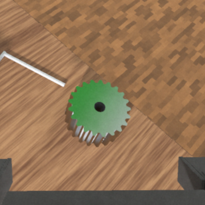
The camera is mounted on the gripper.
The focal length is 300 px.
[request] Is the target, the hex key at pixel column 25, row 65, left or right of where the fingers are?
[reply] left
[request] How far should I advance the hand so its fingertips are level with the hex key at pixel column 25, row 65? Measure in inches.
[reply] 4.7
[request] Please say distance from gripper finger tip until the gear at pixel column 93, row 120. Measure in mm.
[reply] 75
